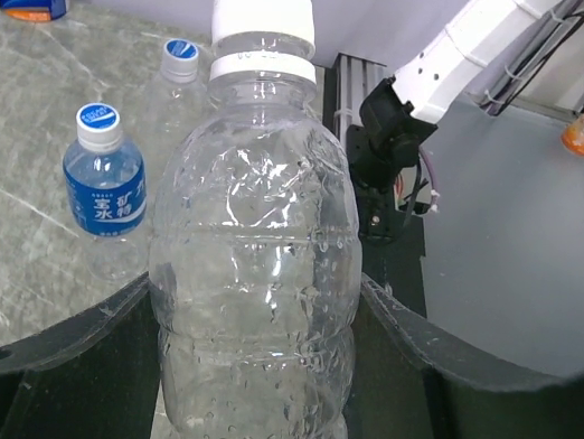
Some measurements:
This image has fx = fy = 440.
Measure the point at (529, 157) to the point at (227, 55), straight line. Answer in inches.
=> 31.4 in
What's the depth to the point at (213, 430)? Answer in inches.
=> 4.1 in
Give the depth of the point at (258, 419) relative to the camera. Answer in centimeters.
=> 10.4 cm
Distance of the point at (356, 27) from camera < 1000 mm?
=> Yes
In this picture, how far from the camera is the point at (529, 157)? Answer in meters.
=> 0.782 m
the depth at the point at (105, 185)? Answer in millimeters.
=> 332 mm
